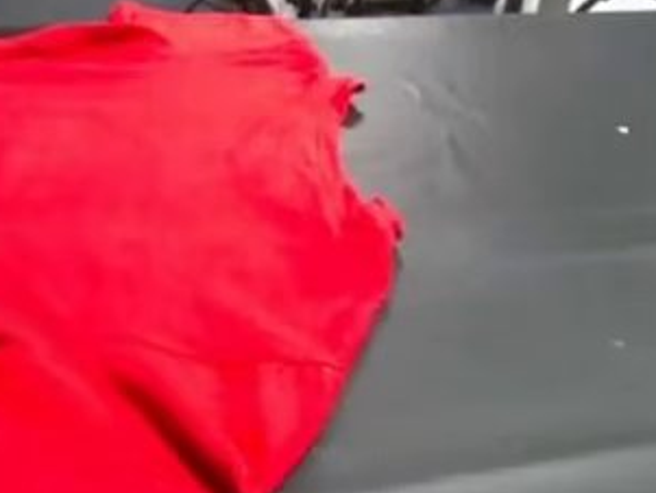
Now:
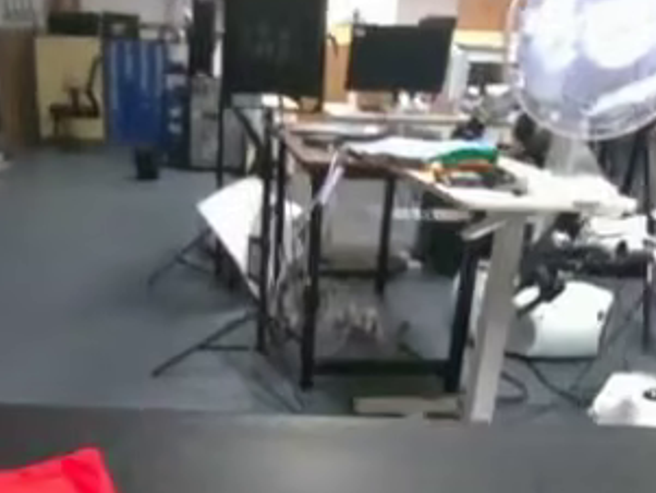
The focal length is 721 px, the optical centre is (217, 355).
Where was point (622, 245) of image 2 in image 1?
out of view
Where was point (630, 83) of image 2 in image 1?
out of view
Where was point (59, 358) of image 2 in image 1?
hidden
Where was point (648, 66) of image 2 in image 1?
out of view
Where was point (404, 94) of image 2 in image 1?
out of view
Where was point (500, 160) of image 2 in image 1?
out of view
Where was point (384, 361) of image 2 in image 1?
hidden
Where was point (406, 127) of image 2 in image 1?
out of view
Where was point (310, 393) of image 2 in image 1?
hidden
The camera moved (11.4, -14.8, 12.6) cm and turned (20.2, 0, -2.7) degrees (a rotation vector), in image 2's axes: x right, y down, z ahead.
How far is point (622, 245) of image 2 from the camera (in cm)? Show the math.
Match in image 1: out of view, so can't triangulate
Estimated depth ~ 133.2 cm
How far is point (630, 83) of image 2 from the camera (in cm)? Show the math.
Match in image 1: out of view, so can't triangulate
Estimated depth ~ 124.8 cm
